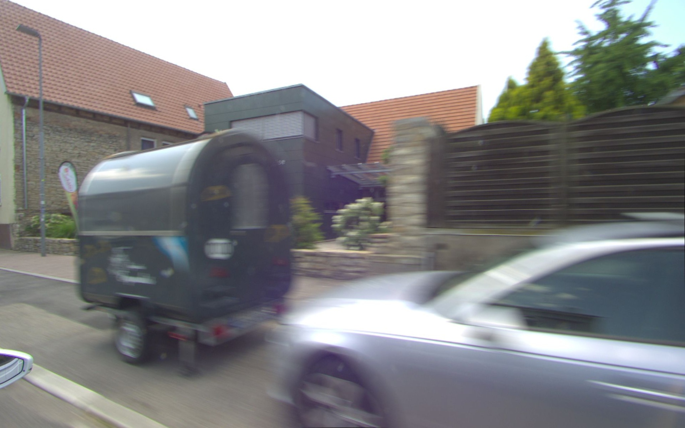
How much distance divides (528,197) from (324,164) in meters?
13.7

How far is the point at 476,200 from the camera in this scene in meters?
6.21

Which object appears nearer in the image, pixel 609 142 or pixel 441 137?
pixel 609 142

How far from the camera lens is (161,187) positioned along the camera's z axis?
11.1 ft

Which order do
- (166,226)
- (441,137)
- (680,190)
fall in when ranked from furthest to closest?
(441,137), (680,190), (166,226)

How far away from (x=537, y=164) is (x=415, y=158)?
2.04 meters

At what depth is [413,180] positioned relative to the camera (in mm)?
6626

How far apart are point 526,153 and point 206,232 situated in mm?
5146

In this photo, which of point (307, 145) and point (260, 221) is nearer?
point (260, 221)

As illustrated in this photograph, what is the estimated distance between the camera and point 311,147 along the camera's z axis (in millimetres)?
17385

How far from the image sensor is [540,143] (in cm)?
576

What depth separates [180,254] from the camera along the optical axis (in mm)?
3254

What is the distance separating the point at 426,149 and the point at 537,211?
215 centimetres

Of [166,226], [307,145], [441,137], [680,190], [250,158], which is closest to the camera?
[166,226]

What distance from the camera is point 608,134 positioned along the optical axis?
5348 millimetres

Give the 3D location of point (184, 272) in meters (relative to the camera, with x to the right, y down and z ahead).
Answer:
(-1.43, 0.45, 3.17)

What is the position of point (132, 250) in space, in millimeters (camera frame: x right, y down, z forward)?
(-2216, 305, 3683)

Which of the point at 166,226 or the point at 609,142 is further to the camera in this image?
the point at 609,142

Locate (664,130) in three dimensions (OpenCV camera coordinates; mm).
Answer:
(4683, -1262, 5099)

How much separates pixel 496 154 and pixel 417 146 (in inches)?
54.6

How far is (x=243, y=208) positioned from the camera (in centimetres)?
381

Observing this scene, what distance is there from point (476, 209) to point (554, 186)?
1.24 meters

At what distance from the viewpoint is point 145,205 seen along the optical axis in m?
3.43
